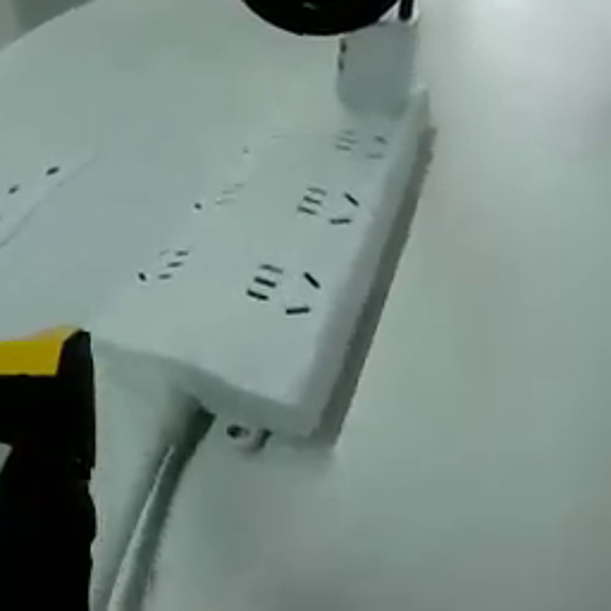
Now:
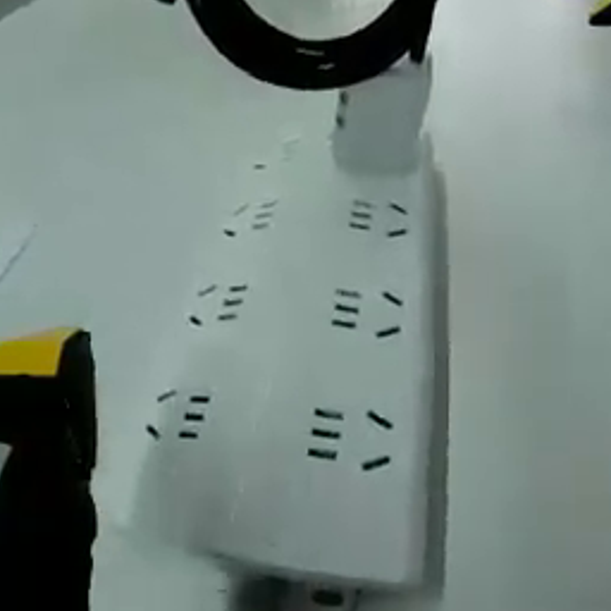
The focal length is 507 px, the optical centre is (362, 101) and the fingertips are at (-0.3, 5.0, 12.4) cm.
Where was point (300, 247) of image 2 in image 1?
[291, 157]
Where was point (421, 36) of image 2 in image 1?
out of view
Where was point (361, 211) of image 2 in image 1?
[348, 137]
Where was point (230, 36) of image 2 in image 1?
out of view
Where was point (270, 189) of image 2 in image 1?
[286, 122]
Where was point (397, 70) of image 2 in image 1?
[386, 23]
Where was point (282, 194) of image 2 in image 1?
[293, 124]
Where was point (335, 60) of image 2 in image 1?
[336, 11]
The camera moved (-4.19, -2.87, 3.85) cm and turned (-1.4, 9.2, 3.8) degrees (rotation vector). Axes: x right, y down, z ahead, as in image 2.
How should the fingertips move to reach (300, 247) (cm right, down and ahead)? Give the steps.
In image 1: (291, 157)
Lens distortion: small
With the camera's turn undone = (291, 157) rotated by (1.4, -9.2, -3.8) degrees = (209, 154)
Disparity in y = 154 - 247 = -93 px
Pixels from centre = 154 - 101 = 53 px
Depth = (focal length × move down - pixels from centre × move ahead) / disparity = (507 × (-2.87) - 53 × 3.85) / (-93) = (-1455.09 - 204.05) / (-93) = -1659.14 / (-93) = 17.8 cm
Right of the camera ≈ -2.3 cm
Down from the camera ≈ 5.3 cm
Offset = (right, down, depth) - fingertips = (-2.3, 5.3, 17.8) - (-0.3, 5.0, 12.4) = (-2.0, 0.3, 5.4) cm
Would closing now pinch that exact spot? no
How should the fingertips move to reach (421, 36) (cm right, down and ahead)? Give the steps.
In image 1: out of view, so can't triangulate
Estimated depth ≈ 19.0 cm
Right of the camera = (x - centre x) × depth / focal length = (421 - 362) × 19.0 / 507 = 2.2 cm
Down from the camera = (y - centre y) × depth / focal length = (36 - 101) × 19.0 / 507 = -2.4 cm
Offset = (right, down, depth) - fingertips = (2.2, -2.4, 19.0) - (-0.3, 5.0, 12.4) = (2.5, -7.4, 6.6) cm
Would closing now pinch that exact spot? no
